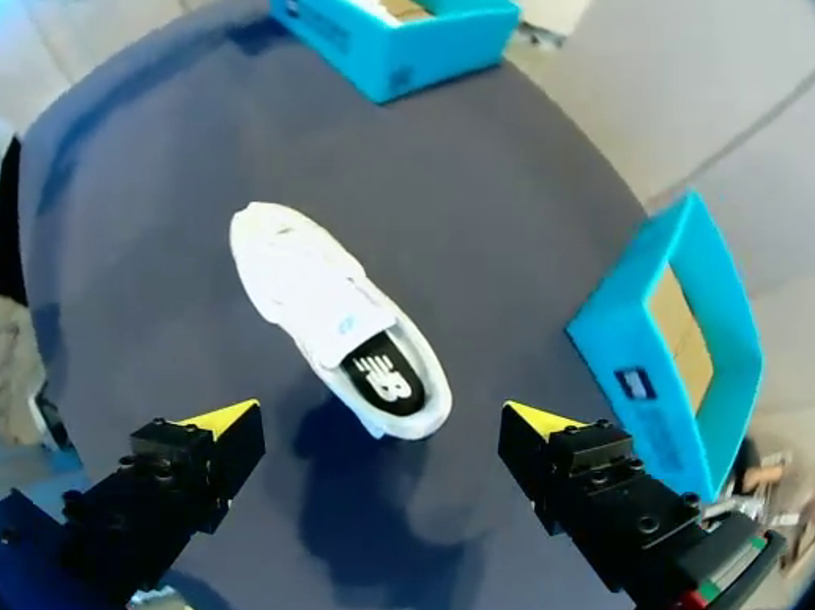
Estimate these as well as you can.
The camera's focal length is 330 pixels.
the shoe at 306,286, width 3.1 inches
